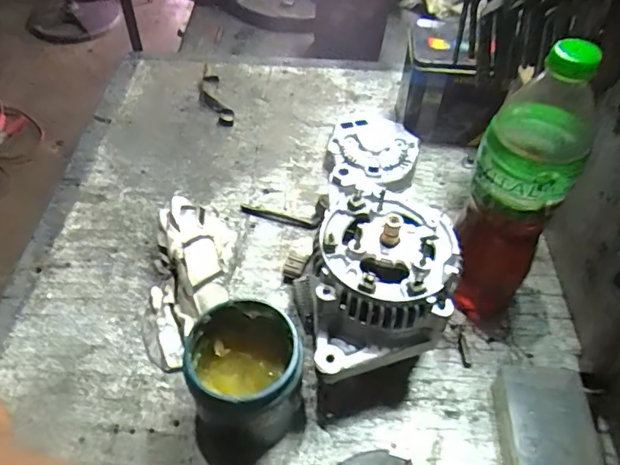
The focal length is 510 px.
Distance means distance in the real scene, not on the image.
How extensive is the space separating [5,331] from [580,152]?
531mm

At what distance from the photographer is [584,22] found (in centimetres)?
45.4

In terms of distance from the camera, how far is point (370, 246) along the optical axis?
0.404 meters

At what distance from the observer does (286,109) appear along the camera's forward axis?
725mm

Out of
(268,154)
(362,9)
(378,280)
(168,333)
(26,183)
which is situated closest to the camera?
(378,280)

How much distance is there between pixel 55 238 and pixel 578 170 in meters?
0.520

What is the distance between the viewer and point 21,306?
0.511m

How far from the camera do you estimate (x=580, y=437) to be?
42.8 cm

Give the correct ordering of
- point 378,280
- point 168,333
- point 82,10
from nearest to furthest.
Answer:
point 378,280
point 168,333
point 82,10

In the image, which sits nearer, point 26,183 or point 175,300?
point 175,300

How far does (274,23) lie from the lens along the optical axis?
0.885 meters

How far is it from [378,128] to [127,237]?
1.098 feet

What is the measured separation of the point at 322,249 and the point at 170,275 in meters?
0.203

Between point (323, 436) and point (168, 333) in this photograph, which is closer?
point (323, 436)

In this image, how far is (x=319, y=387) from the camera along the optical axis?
1.547 feet

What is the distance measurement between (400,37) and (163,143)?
50.7cm

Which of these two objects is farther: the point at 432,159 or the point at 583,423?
the point at 432,159

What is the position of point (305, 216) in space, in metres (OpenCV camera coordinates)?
(-0.005, -0.019, 0.605)

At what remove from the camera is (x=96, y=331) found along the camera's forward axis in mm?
496

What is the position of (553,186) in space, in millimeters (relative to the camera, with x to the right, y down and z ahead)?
(183, -34, 384)

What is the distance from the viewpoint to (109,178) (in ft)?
2.060

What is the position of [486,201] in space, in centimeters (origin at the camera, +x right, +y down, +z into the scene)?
(14.7, -2.6, 42.8)

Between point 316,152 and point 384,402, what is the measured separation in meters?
0.340
